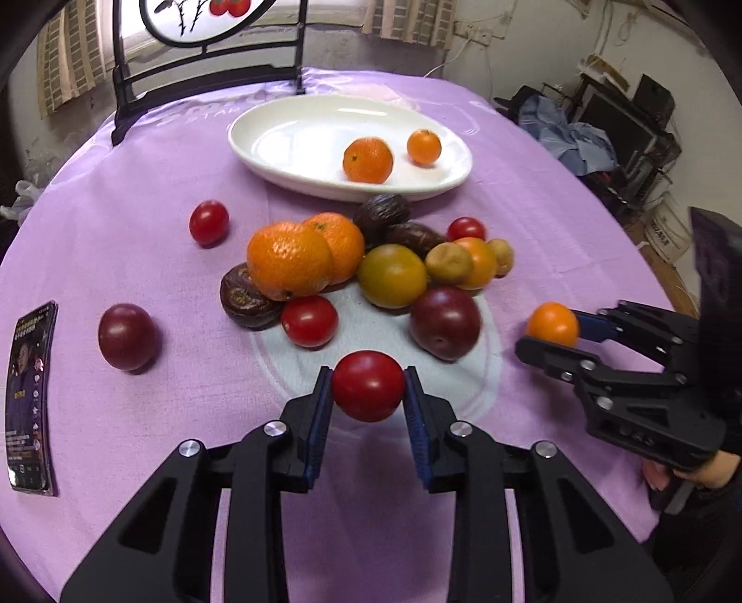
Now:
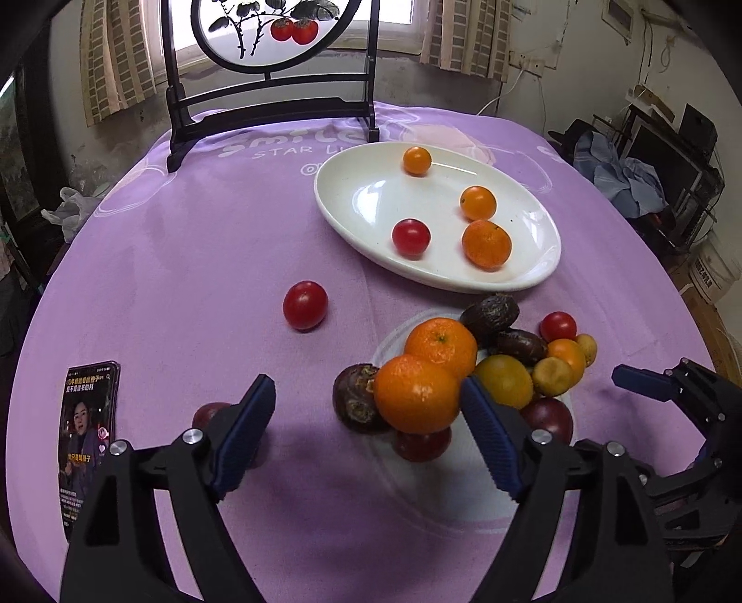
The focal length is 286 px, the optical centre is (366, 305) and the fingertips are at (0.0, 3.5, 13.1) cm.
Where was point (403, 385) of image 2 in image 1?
[264, 246]
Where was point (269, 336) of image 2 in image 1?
[178, 254]
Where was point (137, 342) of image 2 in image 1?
[73, 279]
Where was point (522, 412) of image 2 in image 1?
[416, 300]
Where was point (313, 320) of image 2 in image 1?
[215, 234]
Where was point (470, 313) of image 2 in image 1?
[357, 212]
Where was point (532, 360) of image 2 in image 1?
[424, 249]
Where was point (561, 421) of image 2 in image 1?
[465, 310]
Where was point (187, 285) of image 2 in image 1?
[117, 226]
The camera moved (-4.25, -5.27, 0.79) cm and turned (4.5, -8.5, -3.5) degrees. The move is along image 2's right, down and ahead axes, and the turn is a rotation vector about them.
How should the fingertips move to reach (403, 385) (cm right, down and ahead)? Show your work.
In image 1: (264, 246)
Lens distortion: small
With the camera's turn undone = (264, 246) rotated by (-4.5, 8.5, 3.5) degrees = (314, 266)
Parallax in y = 266 - 385 = -119 px
Pixels from centre = 266 - 305 = -39 px
Depth = (focal length · move down - pixels from centre · move ahead) / parallax = (286 · (-5.27) - (-39) · 0.79) / (-119) = (-1507.22 - (-30.81)) / (-119) = -1476.41 / (-119) = 12.4 cm
Right of the camera = (x - centre x) · depth / focal length = (403 - 366) · 12.4 / 286 = 1.6 cm
Down from the camera = (y - centre y) · depth / focal length = (385 - 305) · 12.4 / 286 = 3.5 cm
Offset = (right, down, depth) - fingertips = (1.6, 3.5, 12.4) - (0.0, 3.5, 13.1) = (1.6, 0.0, -0.7) cm
Between the fingers? yes
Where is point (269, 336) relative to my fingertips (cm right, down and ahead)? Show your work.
In image 1: (178, 254)
Lens distortion: too large to triangulate
Depth ≈ 19.0 cm
Right of the camera ≈ -6.8 cm
Down from the camera ≈ 2.2 cm
Offset = (right, down, depth) - fingertips = (-6.8, 2.2, 19.0) - (0.0, 3.5, 13.1) = (-6.8, -1.3, 5.9) cm
Between the fingers? no
